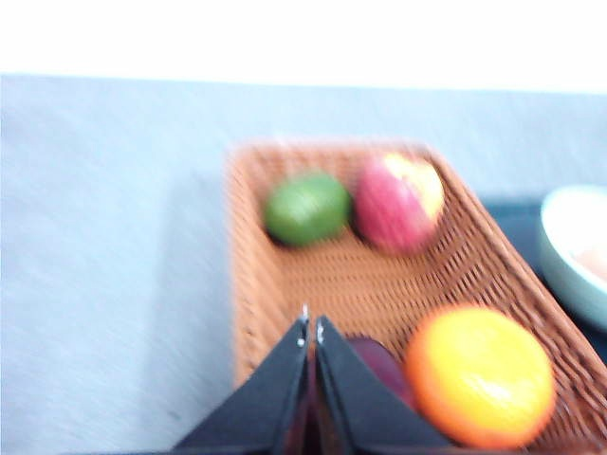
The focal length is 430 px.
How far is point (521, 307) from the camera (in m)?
0.282
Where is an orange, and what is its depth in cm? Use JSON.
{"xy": [479, 373], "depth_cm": 21.8}
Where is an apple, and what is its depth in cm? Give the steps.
Location: (399, 196)
Endpoints: (355, 193), (440, 213)
Span in pixels = sqrt((440 - 355)**2 + (213 - 193)**2) = 87 px
Actual span ~ 6.9 cm
Depth = focal length * actual span / span in pixels = 430 * 6.9 / 87 = 34.1 cm
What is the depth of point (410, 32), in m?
0.667
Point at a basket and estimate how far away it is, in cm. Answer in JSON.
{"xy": [376, 294], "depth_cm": 33.5}
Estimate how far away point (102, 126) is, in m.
0.528
